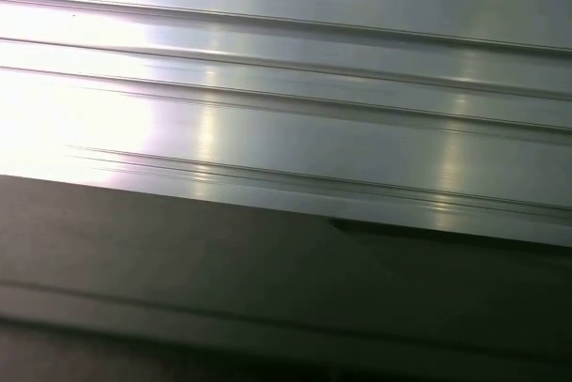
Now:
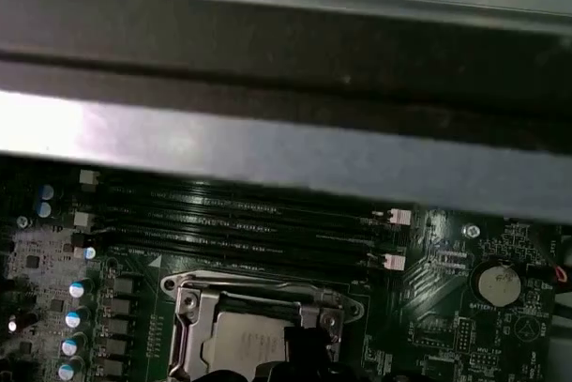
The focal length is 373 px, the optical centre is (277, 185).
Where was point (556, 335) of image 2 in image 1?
out of view
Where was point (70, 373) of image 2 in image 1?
out of view
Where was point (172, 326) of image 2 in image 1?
out of view
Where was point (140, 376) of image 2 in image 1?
out of view
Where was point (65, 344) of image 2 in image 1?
out of view
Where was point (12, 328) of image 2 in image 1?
out of view
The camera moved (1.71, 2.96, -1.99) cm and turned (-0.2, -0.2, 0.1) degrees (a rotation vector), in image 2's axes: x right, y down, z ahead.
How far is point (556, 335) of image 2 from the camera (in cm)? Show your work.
In image 1: out of view, so can't triangulate
Depth by eye ≈ 19.3 cm
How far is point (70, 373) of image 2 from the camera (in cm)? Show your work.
In image 1: out of view, so can't triangulate
Depth by eye ≈ 18.2 cm
